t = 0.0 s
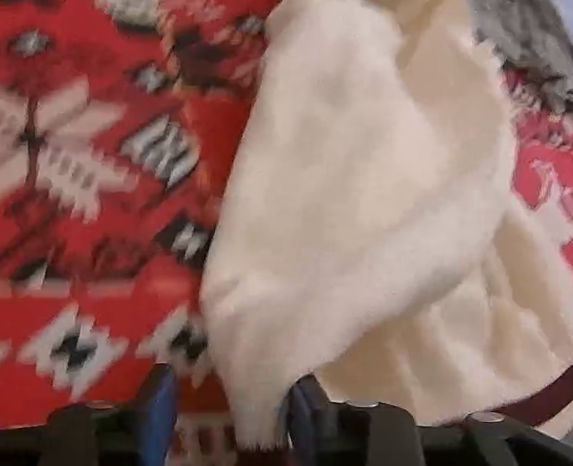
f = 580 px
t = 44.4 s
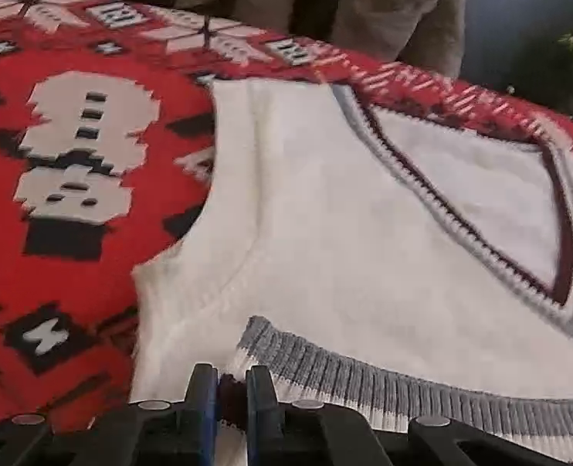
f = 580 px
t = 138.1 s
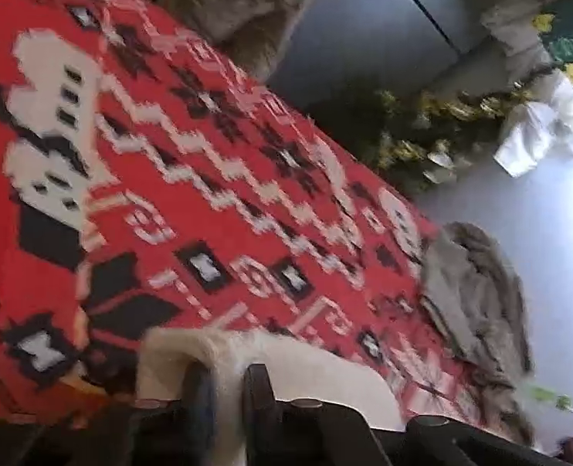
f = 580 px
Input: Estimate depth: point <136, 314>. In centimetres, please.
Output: 21.6 cm
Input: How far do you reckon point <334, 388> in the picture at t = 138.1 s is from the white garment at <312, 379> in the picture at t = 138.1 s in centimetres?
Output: 1.1 cm
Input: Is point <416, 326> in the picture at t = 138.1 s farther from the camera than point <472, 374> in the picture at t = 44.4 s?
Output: yep
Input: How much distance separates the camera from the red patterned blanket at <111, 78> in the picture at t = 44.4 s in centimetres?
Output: 31.1 cm
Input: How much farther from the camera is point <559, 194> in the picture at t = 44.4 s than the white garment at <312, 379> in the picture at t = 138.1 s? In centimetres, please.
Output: 19.8 cm
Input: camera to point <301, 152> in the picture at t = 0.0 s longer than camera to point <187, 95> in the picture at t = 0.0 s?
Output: nope
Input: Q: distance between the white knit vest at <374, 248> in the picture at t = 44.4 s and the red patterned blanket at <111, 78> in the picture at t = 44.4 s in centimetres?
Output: 17.7 cm
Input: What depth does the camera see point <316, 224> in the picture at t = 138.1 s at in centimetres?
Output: 39.9 cm
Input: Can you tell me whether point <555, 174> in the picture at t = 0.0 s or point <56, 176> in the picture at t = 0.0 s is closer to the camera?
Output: point <56, 176> in the picture at t = 0.0 s
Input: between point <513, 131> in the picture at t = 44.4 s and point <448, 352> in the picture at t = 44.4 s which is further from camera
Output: point <513, 131> in the picture at t = 44.4 s
